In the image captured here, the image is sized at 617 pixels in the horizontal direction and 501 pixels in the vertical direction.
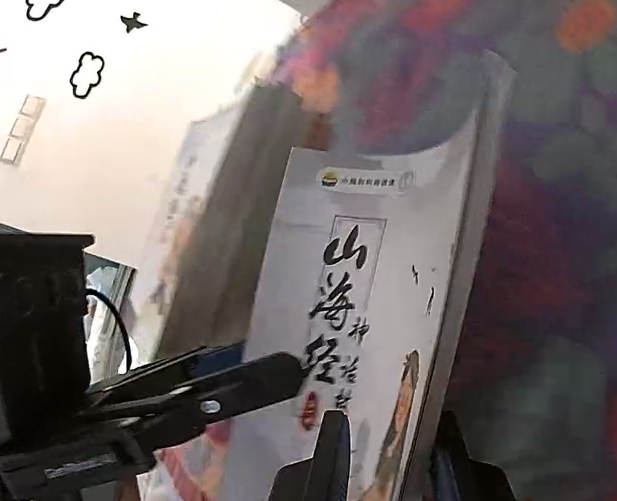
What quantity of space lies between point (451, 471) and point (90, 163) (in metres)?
1.730

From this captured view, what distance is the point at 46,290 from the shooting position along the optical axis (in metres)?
0.206

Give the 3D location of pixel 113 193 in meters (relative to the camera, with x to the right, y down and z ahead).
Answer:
(-0.719, -0.221, 1.605)

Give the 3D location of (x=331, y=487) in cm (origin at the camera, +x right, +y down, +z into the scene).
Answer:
(0.4, 4.9, 8.9)

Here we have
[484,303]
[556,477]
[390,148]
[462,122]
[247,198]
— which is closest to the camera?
[556,477]

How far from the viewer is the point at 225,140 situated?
335 mm

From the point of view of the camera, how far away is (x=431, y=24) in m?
0.272

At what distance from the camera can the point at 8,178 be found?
55.77 inches

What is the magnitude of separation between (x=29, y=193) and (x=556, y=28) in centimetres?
170.7

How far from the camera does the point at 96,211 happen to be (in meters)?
1.586

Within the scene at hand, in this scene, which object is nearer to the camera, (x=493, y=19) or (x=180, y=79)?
(x=493, y=19)

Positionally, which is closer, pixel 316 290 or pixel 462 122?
pixel 316 290

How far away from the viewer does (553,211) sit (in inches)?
5.95

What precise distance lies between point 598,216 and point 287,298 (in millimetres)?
126

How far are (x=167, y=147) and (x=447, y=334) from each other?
1695 millimetres

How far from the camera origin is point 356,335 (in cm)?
15.8

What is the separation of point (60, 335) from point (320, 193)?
5.82 inches

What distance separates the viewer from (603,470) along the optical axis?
101 millimetres

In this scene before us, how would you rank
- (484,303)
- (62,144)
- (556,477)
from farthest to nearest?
(62,144) > (484,303) > (556,477)

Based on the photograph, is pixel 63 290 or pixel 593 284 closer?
pixel 593 284

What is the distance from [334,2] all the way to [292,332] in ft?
1.364

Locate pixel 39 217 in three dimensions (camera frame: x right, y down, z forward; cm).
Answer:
(-97.8, -14.4, 149.0)

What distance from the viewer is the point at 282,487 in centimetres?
8.9
